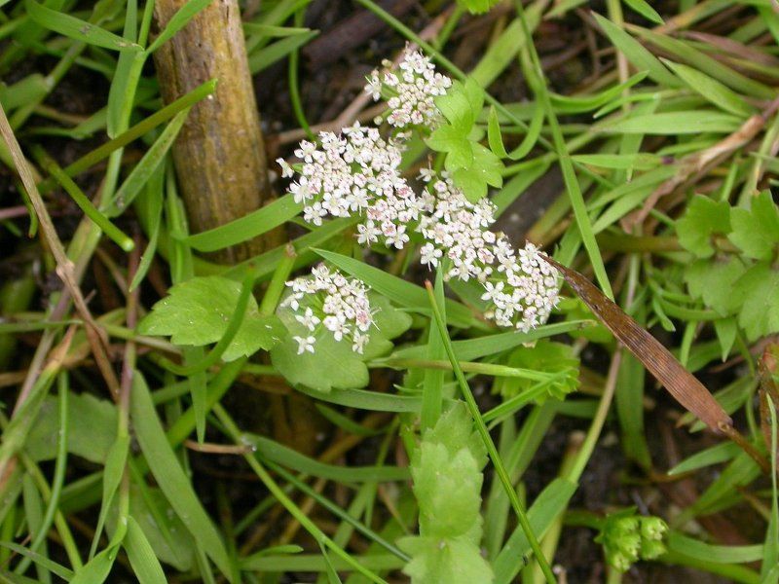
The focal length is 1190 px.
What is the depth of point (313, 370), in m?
0.16
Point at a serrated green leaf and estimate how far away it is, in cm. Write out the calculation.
Position in the image: (210, 318)
Edges: (152, 307), (282, 330)
Size in the image = sqrt((282 - 152)**2 + (330 - 307)**2) = 132 px
Actual size ~ 1.7 cm
Depth = focal length * actual size / size in the image = 1190 * 1.7 / 132 = 15.3 cm
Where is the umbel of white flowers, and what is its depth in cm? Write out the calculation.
Position in the image: (406, 210)
Edges: (324, 131), (543, 321)
Size in the image = sqrt((543 - 324)**2 + (321 - 131)**2) = 290 px
Actual size ~ 3.8 cm
Depth = focal length * actual size / size in the image = 1190 * 3.8 / 290 = 15.6 cm
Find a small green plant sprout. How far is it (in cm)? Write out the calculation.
Position in the image: (631, 538)
Edges: (596, 541), (667, 530)
Size in the image = sqrt((667 - 596)**2 + (541 - 530)**2) = 72 px
Actual size ~ 1.0 cm
Depth = focal length * actual size / size in the image = 1190 * 1.0 / 72 = 16.5 cm
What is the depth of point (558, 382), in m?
0.16
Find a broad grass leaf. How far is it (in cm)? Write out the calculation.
Position in the image: (173, 474)
Edges: (132, 377), (228, 579)
Size in the image = sqrt((228 - 132)**2 + (579 - 377)**2) = 224 px
Actual size ~ 3.2 cm
Depth = focal length * actual size / size in the image = 1190 * 3.2 / 224 = 17.0 cm
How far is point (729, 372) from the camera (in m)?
0.19
